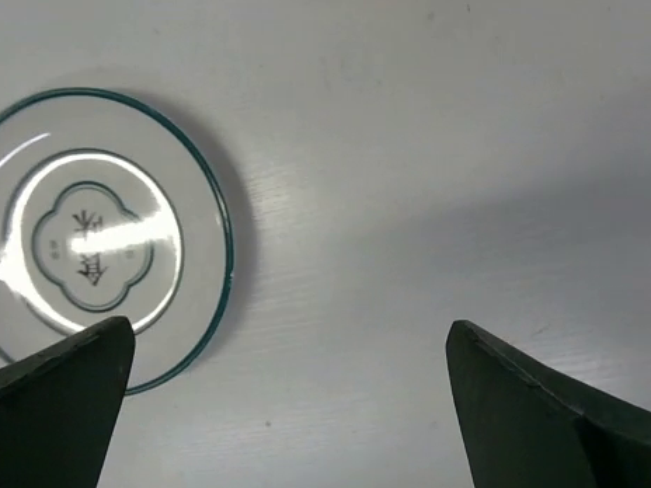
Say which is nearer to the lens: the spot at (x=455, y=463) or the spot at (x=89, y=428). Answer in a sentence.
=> That's the spot at (x=89, y=428).
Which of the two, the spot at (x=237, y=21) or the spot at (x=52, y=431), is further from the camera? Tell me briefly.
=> The spot at (x=237, y=21), I'd say.
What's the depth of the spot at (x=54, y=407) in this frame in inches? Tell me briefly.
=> Approximately 4 inches.
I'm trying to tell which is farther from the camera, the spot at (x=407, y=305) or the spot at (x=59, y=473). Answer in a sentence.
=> The spot at (x=407, y=305) is farther.
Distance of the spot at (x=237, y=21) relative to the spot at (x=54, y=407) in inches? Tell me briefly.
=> Just about 10 inches.
